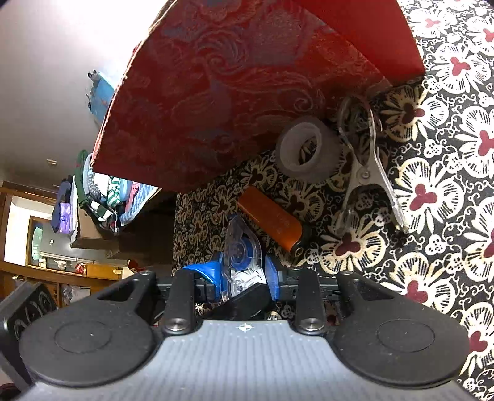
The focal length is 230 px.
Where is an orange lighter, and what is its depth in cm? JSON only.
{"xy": [272, 217], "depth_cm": 15.4}
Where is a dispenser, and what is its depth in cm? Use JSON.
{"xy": [242, 262], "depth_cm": 16.7}
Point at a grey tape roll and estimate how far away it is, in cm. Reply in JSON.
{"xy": [306, 151], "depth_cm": 15.0}
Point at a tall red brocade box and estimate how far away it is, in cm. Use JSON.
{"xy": [232, 93], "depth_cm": 12.2}
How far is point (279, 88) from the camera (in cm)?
11.9
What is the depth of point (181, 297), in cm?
7.0
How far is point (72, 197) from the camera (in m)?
0.873
